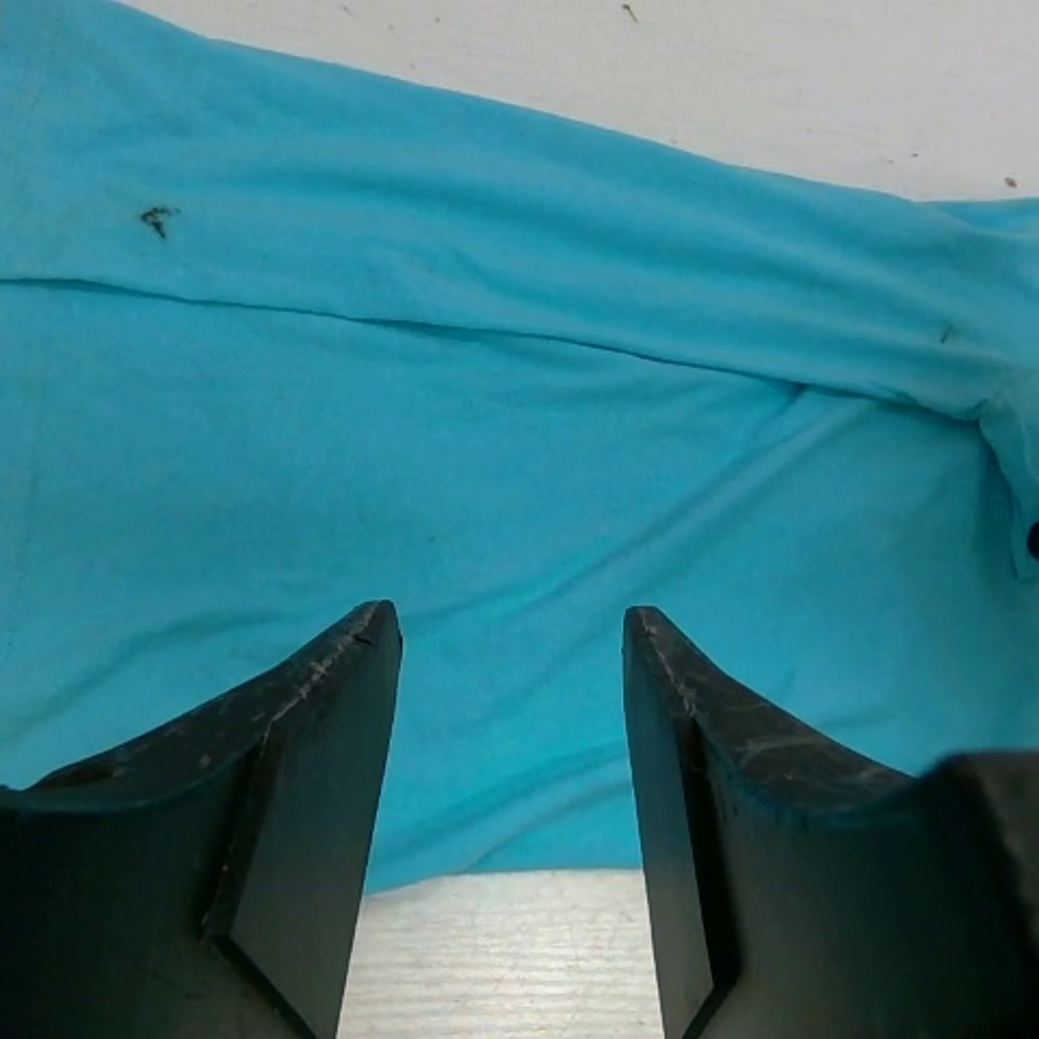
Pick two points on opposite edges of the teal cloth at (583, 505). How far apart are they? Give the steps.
True size ≈ 29.0 cm
Edge pixels: (524, 867), (643, 141)
Size in the image = √((643 - 524)² + (867 - 141)²) = 736 px
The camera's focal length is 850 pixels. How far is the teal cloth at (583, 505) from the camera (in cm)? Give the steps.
Distance = focal length · true size / size in the image = 850 · 29.0 / 736 = 33.5 cm
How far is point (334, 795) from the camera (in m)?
0.109
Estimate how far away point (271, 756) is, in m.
0.085
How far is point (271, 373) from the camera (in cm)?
29.8
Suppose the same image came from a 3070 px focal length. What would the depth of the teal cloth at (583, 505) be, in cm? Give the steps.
Distance = focal length · true size / size in the image = 3070 · 29.0 / 736 = 121.0 cm
